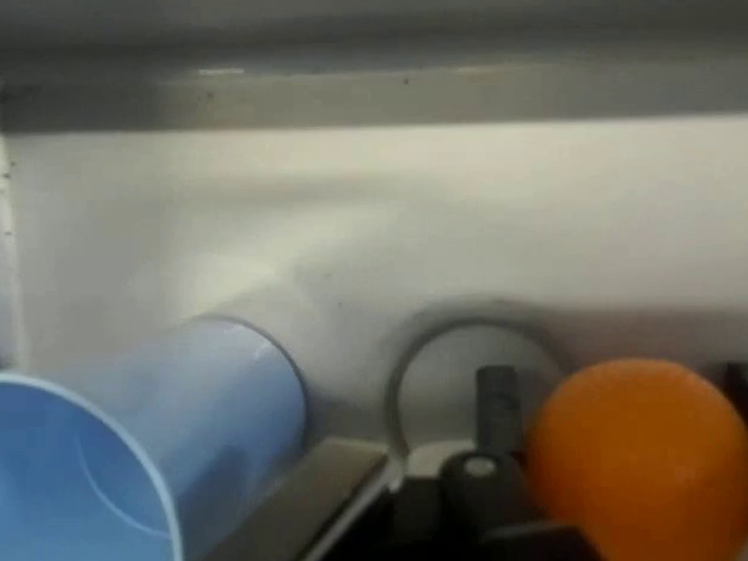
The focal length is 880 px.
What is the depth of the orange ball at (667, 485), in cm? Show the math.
True size ≈ 4.0 cm
Endpoints: (562, 381), (738, 555)
Size in pixels = √((738 − 562)² + (555 − 381)²) = 247 px
Distance = focal length × true size / size in pixels = 880 × 4.0 / 247 = 14.3 cm
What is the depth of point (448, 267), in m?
0.172
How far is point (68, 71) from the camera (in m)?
0.176
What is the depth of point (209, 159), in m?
0.176
